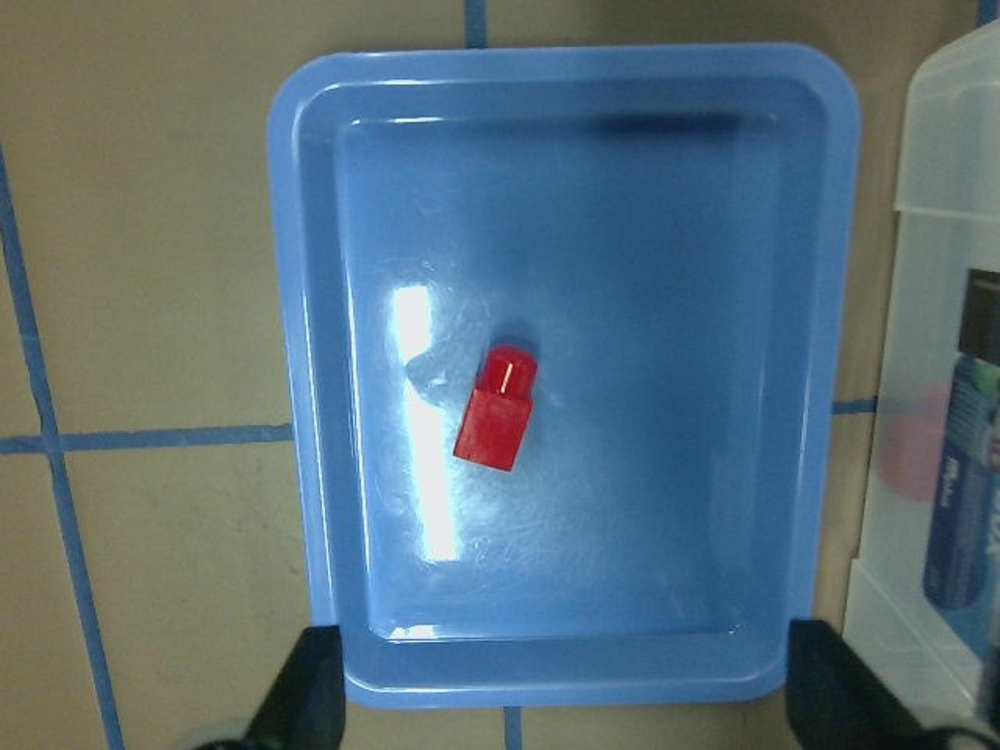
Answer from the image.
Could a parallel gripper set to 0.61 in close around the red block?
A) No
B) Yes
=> A
